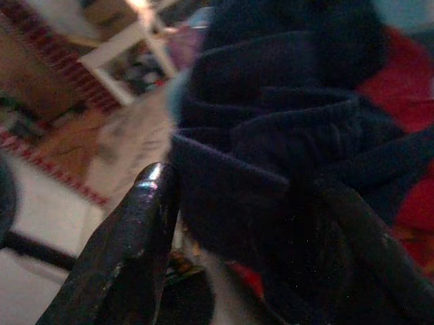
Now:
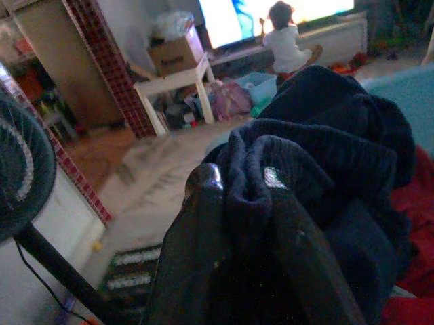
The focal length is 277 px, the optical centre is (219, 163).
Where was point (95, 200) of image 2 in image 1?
[83, 189]
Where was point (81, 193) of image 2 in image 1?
[66, 186]
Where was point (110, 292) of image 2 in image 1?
hidden
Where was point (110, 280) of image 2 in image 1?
hidden
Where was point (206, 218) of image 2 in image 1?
on the gripper
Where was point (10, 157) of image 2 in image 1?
out of view
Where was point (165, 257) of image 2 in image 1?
on the gripper
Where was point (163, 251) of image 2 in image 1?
on the gripper
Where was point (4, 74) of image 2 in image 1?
out of view
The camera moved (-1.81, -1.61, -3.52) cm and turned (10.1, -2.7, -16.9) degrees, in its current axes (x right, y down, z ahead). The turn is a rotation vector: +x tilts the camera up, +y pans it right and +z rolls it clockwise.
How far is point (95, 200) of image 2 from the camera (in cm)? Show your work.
Match in image 1: (83, 189)
Lens distortion: small
Corrected for the turn = (83, 189) rotated by (-10.1, 2.7, 16.9) degrees = (87, 198)
Shift in x = 87 - 95 = -8 px, too small to triangulate
Depth: about 128.5 cm
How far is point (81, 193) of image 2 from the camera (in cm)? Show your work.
Match in image 1: (66, 186)
Lens distortion: small
Corrected for the turn = (66, 186) rotated by (-10.1, 2.7, 16.9) degrees = (73, 191)
Shift in x = 73 - 81 = -8 px, too small to triangulate
Depth: about 122.6 cm
